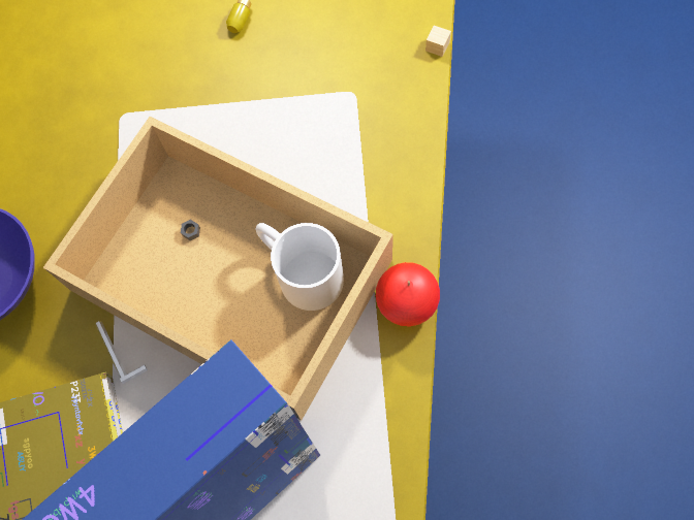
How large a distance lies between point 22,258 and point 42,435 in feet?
0.68

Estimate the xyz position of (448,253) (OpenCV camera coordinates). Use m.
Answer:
(0.204, -0.014, 1.617)

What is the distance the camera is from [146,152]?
882 millimetres

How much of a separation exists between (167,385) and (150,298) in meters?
0.10

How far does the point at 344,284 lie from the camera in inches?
34.27

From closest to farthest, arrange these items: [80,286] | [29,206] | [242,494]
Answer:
1. [242,494]
2. [80,286]
3. [29,206]

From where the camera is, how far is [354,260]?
87.9cm

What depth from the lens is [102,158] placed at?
3.094ft

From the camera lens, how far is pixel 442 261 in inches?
63.45

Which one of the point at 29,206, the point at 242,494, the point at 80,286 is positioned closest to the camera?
the point at 242,494

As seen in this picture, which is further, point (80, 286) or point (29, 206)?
point (29, 206)

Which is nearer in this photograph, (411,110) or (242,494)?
(242,494)

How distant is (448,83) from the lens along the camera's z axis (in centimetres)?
95.7

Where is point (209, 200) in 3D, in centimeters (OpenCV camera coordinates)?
(-15.8, -6.8, 91.2)

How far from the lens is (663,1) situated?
179.9 centimetres

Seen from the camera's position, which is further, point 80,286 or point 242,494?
point 80,286

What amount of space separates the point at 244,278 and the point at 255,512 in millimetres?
248

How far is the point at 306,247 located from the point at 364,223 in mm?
83

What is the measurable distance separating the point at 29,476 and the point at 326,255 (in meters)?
0.38

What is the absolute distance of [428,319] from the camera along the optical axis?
0.83 m

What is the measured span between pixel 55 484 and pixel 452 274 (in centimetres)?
97.3

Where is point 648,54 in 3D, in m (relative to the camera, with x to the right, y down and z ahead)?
(0.649, -0.445, 1.755)

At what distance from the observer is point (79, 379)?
0.85 metres
